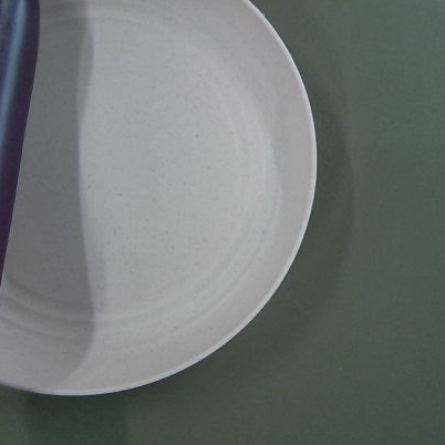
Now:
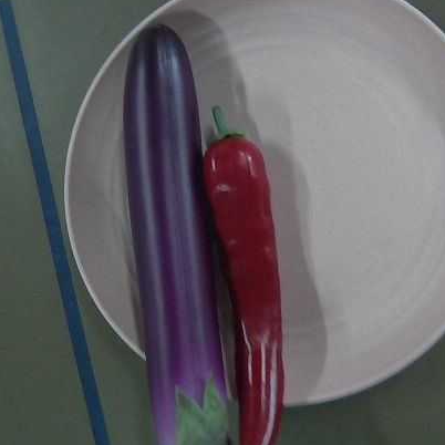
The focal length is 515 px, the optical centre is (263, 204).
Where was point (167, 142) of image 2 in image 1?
out of view
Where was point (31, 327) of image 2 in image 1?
out of view
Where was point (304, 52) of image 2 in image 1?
[163, 38]
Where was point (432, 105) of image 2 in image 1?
[269, 120]
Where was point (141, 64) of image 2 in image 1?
out of view
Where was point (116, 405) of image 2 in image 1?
out of view
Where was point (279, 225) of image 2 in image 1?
[96, 201]
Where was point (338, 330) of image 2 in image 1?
[132, 320]
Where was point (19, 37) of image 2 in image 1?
out of view
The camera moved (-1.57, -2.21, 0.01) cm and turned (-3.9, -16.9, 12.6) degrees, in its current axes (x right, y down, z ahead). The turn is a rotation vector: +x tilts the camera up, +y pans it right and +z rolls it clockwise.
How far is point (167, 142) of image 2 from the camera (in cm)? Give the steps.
Match in image 1: out of view, so can't triangulate
Depth by eye ≈ 26.6 cm
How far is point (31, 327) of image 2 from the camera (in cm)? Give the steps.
Match in image 1: out of view, so can't triangulate
Depth by eye ≈ 32.8 cm
